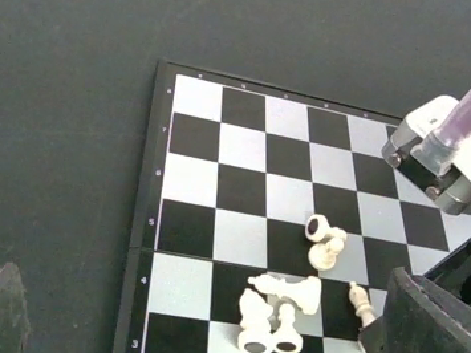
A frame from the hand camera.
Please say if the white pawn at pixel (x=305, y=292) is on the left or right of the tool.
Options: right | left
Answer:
right
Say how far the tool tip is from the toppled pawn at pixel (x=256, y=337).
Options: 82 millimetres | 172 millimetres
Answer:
172 millimetres
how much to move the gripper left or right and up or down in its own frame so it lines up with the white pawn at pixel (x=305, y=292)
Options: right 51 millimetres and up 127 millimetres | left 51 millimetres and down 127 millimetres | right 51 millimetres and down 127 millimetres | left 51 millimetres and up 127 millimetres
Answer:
right 51 millimetres and down 127 millimetres
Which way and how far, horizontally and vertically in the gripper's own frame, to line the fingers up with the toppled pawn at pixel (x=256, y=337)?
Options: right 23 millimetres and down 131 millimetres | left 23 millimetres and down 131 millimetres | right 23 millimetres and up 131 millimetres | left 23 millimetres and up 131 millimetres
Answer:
right 23 millimetres and down 131 millimetres
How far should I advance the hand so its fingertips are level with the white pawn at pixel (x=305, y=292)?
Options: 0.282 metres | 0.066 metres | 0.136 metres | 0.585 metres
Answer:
0.136 metres
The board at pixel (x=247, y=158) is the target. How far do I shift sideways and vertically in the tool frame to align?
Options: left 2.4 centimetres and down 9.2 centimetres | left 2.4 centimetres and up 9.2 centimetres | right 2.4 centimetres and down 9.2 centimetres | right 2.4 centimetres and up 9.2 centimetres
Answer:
right 2.4 centimetres and down 9.2 centimetres
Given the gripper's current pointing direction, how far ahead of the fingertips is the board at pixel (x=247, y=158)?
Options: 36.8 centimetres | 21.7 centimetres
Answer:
21.7 centimetres
